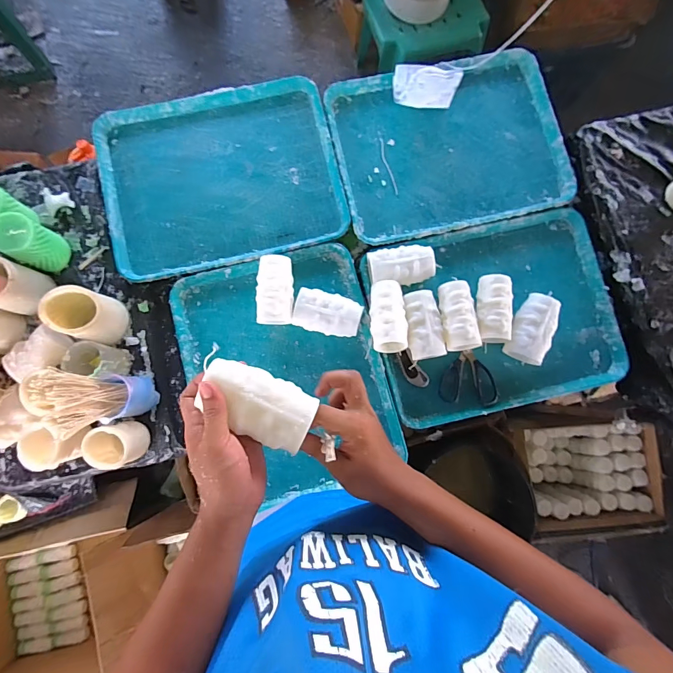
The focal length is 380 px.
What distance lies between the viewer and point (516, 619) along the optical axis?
0.924ft

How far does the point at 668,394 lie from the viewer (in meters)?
0.67

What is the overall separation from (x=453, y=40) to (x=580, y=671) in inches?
56.30

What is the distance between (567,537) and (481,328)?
2.874 feet

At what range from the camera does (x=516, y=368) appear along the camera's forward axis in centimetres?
70.3

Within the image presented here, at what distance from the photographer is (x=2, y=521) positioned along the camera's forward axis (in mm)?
1038

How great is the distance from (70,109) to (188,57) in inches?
19.87

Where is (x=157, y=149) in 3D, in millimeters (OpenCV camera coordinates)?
(-350, -365, 743)

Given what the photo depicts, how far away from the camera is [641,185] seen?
2.342 ft

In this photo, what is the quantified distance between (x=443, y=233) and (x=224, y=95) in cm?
50.7

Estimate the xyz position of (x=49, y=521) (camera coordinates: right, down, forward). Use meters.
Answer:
(-0.813, 0.523, 1.076)

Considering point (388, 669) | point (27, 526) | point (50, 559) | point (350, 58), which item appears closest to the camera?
point (388, 669)

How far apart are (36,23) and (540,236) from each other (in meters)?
2.10

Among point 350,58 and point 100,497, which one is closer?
point 100,497

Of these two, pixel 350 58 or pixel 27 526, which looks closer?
pixel 27 526

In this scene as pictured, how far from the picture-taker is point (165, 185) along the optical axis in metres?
0.73

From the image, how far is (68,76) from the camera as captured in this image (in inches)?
59.12

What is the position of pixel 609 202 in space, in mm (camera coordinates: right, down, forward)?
(502, -247, 700)

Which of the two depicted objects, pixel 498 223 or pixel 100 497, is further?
pixel 100 497

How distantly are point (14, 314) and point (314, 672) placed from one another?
73.0 centimetres

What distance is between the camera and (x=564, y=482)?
125.5 cm

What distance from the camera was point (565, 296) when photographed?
0.72 meters

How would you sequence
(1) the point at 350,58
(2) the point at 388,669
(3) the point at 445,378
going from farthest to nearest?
(1) the point at 350,58, (3) the point at 445,378, (2) the point at 388,669
